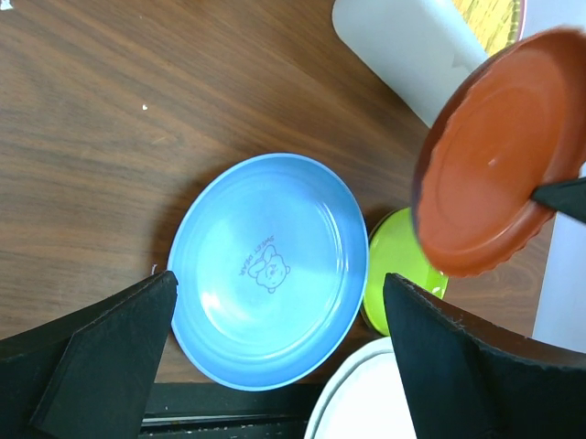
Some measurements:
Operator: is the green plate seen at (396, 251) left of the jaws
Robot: no
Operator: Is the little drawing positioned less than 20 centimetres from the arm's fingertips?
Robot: yes
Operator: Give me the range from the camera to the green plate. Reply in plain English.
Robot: The distance from the camera to the green plate is 41.4 centimetres.
